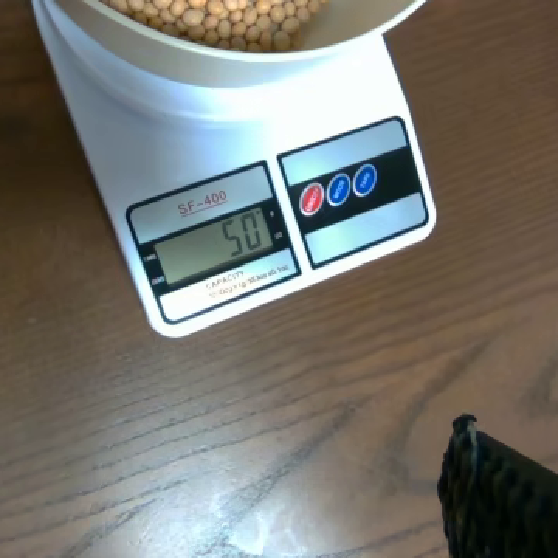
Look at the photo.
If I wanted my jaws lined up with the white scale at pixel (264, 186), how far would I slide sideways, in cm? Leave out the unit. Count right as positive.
+2.1

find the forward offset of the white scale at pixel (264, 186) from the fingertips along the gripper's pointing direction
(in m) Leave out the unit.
0.153

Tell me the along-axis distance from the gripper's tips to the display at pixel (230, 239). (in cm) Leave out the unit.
14.0

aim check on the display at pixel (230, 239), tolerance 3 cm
yes

